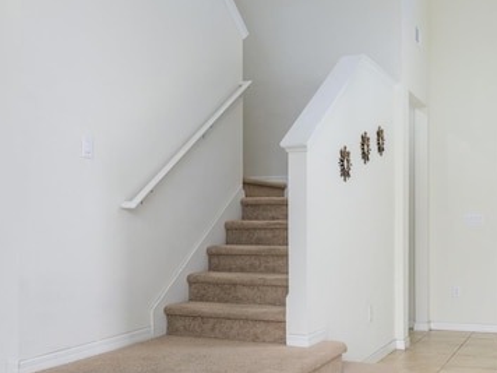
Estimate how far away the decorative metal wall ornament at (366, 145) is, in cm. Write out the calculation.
Edges: (364, 131), (366, 163)
True size ≈ 23.0 cm
Apparent size = sqrt((366 - 364)^2 + (163 - 131)^2) = 32 px
Focal length ≈ 600 px
Distance = focal length * true size / apparent size = 600 * 23.0 / 32 = 431.2 cm
